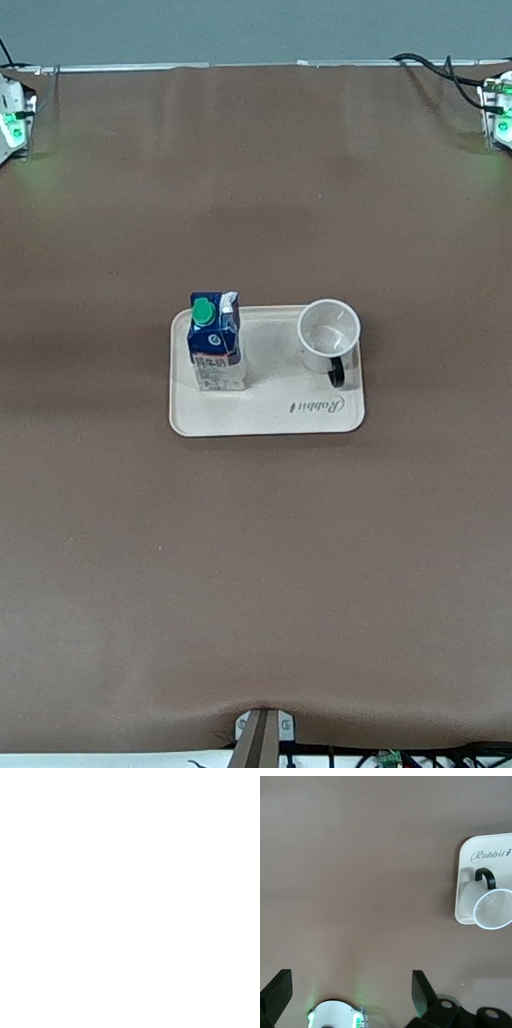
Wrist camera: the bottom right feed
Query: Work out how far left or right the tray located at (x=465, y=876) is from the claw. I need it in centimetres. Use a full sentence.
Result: With respect to the gripper tips, the lateral displacement of the tray located at (x=465, y=876) is 25.0 centimetres right.
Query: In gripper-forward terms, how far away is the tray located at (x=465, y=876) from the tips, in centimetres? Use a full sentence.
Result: Measured along the approach axis, the fingertips are short of the tray located at (x=465, y=876) by 33.1 centimetres.
